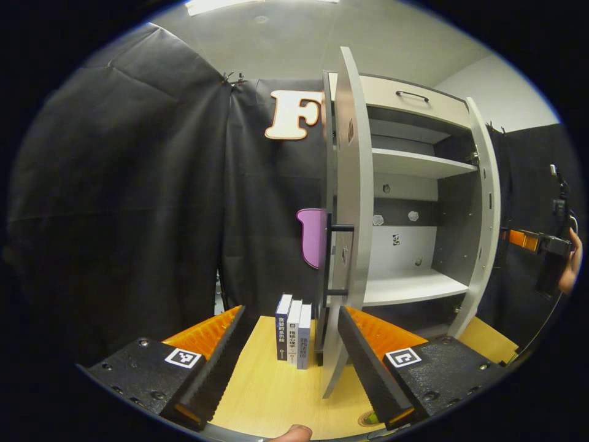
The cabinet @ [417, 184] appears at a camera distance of 66.7 cm.
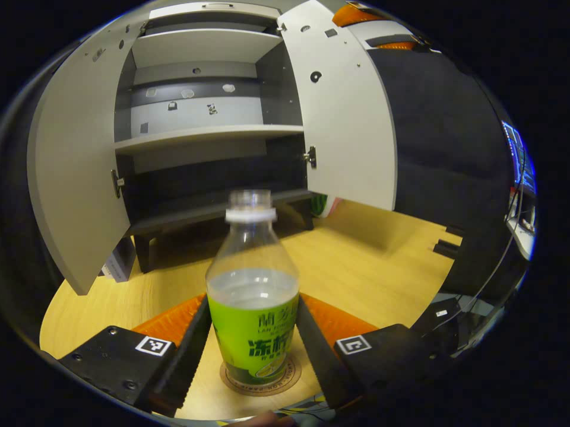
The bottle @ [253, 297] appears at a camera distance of 9.7 cm.
